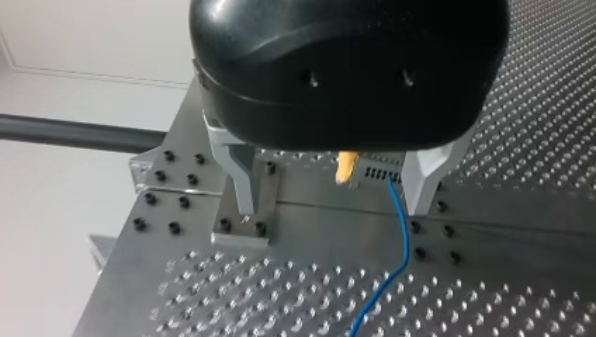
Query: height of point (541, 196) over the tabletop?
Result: It's 0 centimetres up.
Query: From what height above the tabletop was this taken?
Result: It's 29 centimetres up.
